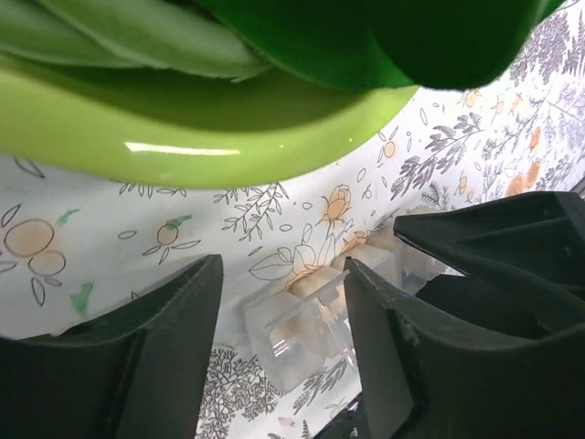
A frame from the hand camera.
depth excess of the point at column 446, row 288 over the point at column 220, row 320: 5.7 cm
Euclidean the point at column 545, row 276–the containers at column 292, row 334: 11.7 cm
the point at column 335, row 305/the point at column 545, row 276 farther from lens: the point at column 335, row 305
the containers at column 292, row 334 depth from viewpoint: 18.1 cm
the point at column 313, row 188 depth from viewpoint: 17.5 cm
the point at column 303, row 214 z-depth: 17.5 cm
true distance the point at column 335, row 305 to the point at column 313, row 188: 6.1 cm
depth at the point at column 421, row 184: 23.3 cm
